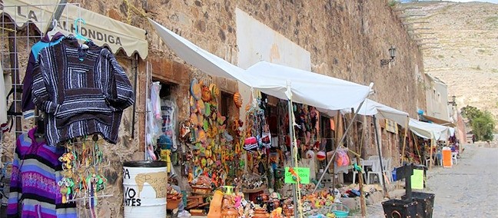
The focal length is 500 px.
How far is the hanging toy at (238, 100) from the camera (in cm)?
719.1
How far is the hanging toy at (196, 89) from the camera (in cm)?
621.9
